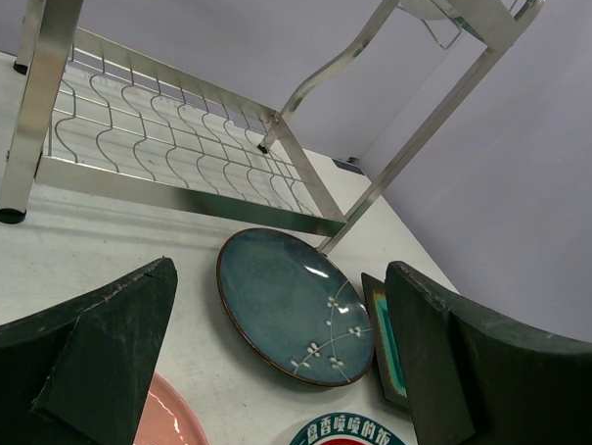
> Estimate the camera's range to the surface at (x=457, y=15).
Approx. 0.364 m
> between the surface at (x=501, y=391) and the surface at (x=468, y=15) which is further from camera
The surface at (x=468, y=15)
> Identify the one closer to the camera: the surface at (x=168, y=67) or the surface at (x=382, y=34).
The surface at (x=168, y=67)
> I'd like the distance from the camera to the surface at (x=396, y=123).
Approx. 0.982 m
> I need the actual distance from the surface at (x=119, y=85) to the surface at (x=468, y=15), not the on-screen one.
Approx. 0.492 m
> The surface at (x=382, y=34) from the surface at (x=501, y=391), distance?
Approx. 0.835 m
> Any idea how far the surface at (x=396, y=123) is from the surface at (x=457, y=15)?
Approx. 0.629 m
